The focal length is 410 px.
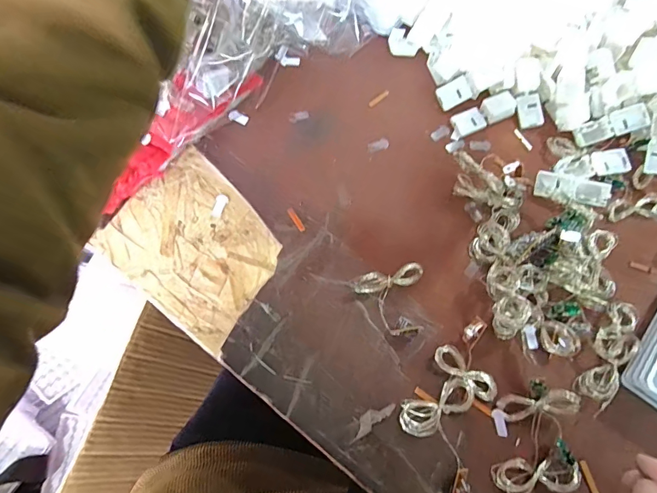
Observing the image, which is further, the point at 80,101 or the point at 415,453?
the point at 415,453

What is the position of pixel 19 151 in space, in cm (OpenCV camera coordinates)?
(-14.4, -4.4, 20.0)

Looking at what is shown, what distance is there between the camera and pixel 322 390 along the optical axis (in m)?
0.285

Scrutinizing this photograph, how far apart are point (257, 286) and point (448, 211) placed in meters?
0.160

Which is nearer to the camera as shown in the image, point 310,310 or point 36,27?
point 36,27

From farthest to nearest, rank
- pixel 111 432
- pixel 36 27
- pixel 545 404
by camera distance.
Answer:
1. pixel 111 432
2. pixel 545 404
3. pixel 36 27

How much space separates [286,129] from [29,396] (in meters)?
0.567

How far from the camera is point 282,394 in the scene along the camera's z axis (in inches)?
11.19

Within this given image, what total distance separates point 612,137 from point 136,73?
0.352 m

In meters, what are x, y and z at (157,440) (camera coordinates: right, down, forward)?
(-0.222, 0.254, 0.549)

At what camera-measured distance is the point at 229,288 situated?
1.019 feet

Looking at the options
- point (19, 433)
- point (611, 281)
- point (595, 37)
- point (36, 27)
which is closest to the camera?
point (36, 27)

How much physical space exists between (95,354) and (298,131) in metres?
0.495

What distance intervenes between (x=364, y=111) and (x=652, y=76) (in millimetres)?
236

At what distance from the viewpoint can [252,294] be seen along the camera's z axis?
30.8 cm

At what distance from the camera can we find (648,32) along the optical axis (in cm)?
31.7

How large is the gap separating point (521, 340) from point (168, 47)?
0.981 feet

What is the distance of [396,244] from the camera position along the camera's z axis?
31.5 centimetres

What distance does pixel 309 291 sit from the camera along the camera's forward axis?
306 mm

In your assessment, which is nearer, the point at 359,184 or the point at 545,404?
the point at 545,404

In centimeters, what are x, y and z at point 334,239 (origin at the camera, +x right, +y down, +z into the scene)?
(0.5, -0.6, 31.7)

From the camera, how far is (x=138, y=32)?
0.753 ft

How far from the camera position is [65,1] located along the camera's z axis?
0.210m
